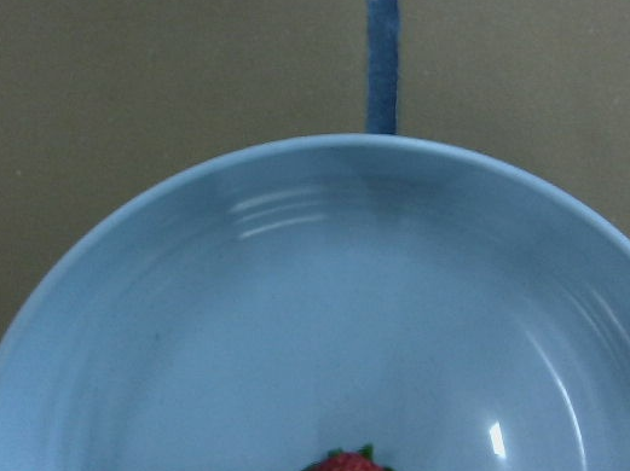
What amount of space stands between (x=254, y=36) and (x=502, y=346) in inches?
4.47

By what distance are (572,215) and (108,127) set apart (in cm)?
12.9

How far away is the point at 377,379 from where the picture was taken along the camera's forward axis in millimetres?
160

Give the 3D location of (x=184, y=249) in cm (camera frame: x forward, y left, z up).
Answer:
(14.9, 3.5, -0.4)

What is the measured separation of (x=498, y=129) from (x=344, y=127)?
0.045 meters

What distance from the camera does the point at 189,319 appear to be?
157mm

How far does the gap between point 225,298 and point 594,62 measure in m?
0.126

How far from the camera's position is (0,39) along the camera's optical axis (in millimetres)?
160

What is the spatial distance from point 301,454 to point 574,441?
7.7 centimetres

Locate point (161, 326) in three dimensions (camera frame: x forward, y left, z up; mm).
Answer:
(156, 43, -25)

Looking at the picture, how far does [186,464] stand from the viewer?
0.160 meters

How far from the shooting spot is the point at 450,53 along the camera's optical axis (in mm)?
162

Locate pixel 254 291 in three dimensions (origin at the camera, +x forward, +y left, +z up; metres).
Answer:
(0.158, 0.017, -0.016)

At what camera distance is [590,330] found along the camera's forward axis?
0.156m

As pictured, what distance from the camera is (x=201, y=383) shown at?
0.523 feet

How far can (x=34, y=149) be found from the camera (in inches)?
6.36

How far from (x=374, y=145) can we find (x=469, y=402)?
0.257ft

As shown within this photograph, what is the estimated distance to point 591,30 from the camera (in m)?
0.162
